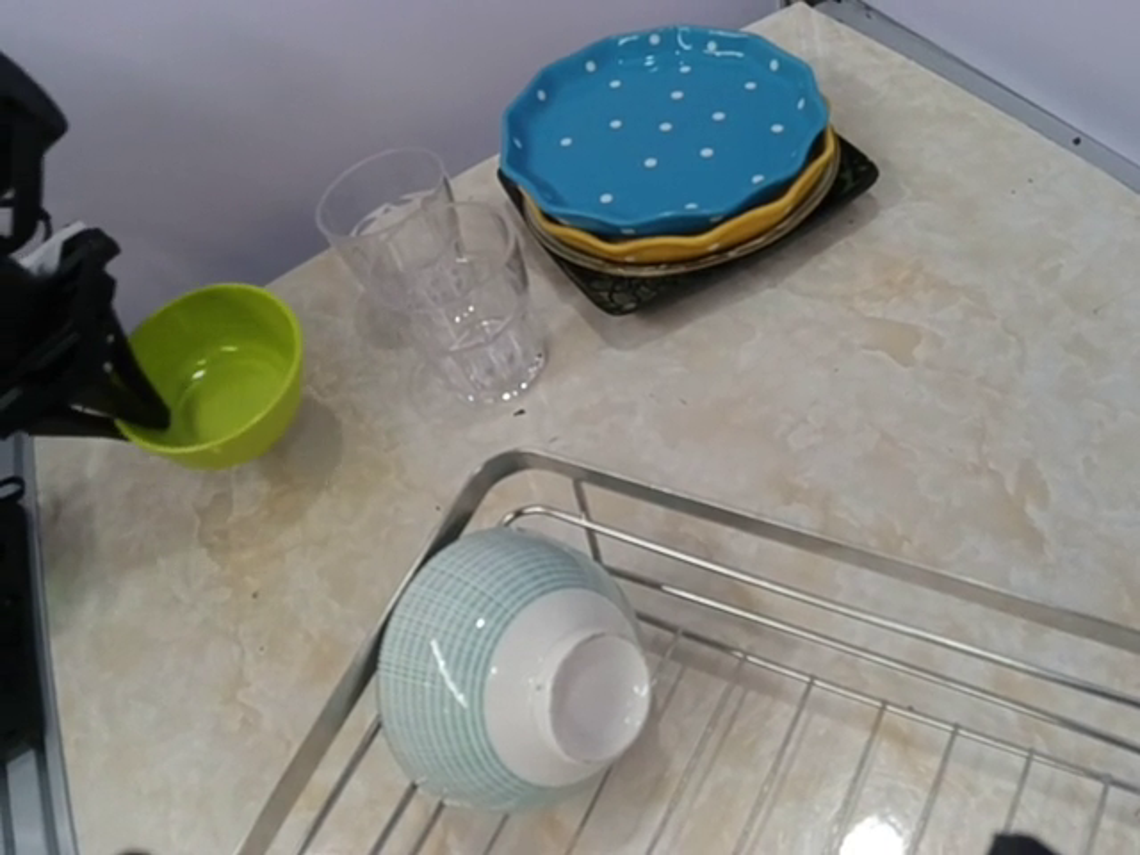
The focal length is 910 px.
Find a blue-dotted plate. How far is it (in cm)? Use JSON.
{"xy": [659, 132], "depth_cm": 54.0}
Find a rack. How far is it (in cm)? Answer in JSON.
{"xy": [825, 722], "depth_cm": 36.2}
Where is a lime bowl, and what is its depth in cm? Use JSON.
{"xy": [219, 348], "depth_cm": 52.1}
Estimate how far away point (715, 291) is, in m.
0.53
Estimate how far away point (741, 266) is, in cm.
53.2
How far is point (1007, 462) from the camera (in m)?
0.41
